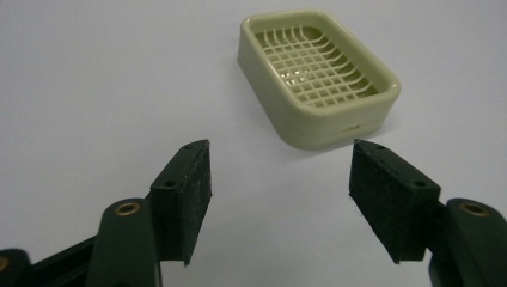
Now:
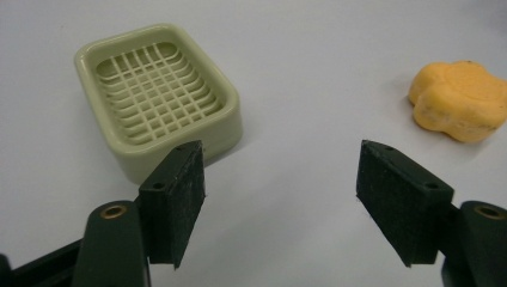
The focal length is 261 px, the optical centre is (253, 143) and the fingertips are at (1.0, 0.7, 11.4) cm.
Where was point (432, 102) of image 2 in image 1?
out of view
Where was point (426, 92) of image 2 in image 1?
out of view
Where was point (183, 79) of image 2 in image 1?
[330, 61]
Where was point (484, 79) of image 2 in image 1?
out of view
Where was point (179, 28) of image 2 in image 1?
[330, 15]
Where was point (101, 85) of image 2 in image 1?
[264, 52]
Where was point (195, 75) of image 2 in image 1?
[343, 60]
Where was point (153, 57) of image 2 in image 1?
[299, 38]
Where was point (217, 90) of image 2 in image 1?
[370, 75]
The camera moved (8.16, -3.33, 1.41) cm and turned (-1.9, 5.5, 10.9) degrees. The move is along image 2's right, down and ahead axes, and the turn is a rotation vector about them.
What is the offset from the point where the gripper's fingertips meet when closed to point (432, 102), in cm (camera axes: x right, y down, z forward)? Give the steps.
Match in image 1: out of view, so can't triangulate
Depth by eye ≈ 17.9 cm
Right of the camera ≈ 12.4 cm
Down from the camera ≈ -2.9 cm
Offset = (right, down, depth) − fingertips = (12.4, -2.9, 17.9) − (1.0, 0.7, 11.4) = (11.4, -3.6, 6.5) cm
If I closed now, would that point be between the fingertips? no
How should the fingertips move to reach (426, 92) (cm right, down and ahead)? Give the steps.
Match in image 1: out of view, so can't triangulate
Depth by eye ≈ 18.4 cm
Right of the camera = (x − centre x) × depth ÷ focal length = (426 − 253) × 18.4 ÷ 261 = 12.2 cm
Down from the camera = (y − centre y) × depth ÷ focal length = (92 − 143) × 18.4 ÷ 261 = -3.6 cm
Offset = (right, down, depth) − fingertips = (12.2, -3.6, 18.4) − (1.0, 0.7, 11.4) = (11.2, -4.3, 7.0) cm
If I closed now, would that point be between the fingertips? no
